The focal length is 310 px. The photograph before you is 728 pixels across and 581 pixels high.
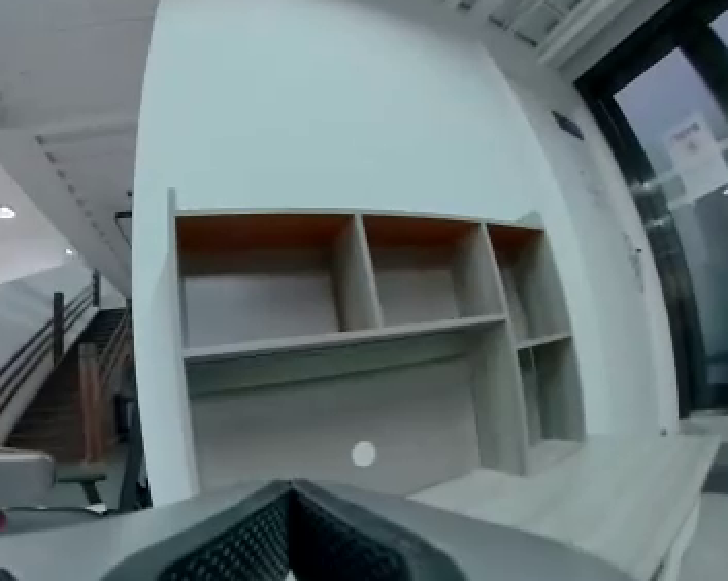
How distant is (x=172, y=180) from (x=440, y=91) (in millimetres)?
914

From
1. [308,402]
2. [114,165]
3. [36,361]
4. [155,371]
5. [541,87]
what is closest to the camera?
[155,371]

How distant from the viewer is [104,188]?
6.800 ft

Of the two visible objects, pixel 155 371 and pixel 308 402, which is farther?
pixel 308 402

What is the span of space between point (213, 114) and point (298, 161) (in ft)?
0.747

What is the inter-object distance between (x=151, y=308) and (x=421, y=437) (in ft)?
1.909

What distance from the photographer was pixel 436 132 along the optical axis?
912 millimetres

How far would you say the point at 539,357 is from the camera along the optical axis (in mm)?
794

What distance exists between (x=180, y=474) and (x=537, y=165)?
142.3 centimetres

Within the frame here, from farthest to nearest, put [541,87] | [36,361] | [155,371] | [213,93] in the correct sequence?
[36,361] > [541,87] > [213,93] > [155,371]

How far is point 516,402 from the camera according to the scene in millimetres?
590

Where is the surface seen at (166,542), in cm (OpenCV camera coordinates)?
(-4.2, 5.7, 4.7)

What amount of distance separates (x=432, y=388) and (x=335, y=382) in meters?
0.221

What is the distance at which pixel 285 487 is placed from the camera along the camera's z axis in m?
0.086

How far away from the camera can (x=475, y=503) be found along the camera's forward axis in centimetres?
49.1

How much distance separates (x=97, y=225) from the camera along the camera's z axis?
97.45 inches

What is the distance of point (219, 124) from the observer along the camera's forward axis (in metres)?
0.618

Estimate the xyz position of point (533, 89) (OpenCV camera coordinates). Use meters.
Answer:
(0.934, -1.074, 1.532)

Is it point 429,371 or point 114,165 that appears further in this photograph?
point 114,165

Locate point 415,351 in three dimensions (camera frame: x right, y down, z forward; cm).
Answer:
(10.9, 12.4, 65.1)

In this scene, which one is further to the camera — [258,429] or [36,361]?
[36,361]

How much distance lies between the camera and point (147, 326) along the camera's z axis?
0.437 m

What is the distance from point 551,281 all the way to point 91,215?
348.5cm
